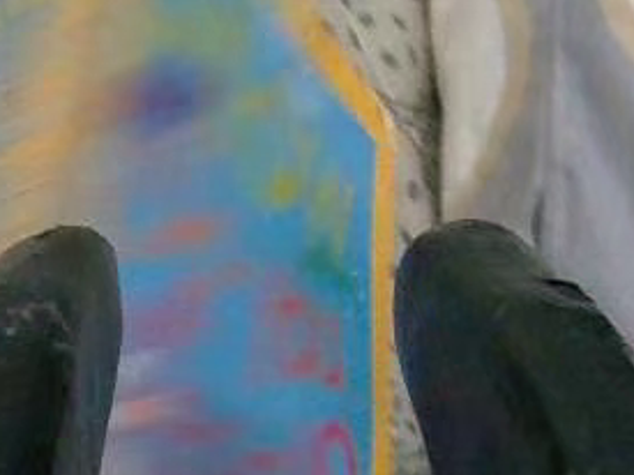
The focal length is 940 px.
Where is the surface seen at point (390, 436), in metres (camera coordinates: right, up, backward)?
(0.020, -0.057, -0.275)

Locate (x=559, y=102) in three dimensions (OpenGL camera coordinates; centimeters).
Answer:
(7.4, 4.2, -30.3)

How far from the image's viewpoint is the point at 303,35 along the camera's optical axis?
0.30 m

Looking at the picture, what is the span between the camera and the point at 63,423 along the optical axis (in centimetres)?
6.6

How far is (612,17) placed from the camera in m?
0.30

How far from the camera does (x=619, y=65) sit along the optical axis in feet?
0.96

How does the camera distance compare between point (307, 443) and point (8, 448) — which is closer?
point (8, 448)

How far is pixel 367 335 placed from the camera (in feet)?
0.91

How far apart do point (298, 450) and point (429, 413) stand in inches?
5.90

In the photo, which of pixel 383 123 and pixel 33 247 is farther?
pixel 383 123

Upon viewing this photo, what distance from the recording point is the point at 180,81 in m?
0.24

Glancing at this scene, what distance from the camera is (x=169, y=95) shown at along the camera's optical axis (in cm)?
23.4

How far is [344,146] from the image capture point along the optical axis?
295 mm

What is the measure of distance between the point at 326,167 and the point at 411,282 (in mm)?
186

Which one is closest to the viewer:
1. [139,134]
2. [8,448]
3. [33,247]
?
[8,448]

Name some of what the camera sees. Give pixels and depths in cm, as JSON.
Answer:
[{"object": "book", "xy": [238, 448], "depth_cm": 22.2}]

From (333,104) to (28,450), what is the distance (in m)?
0.24

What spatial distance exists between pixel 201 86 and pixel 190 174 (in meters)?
0.03
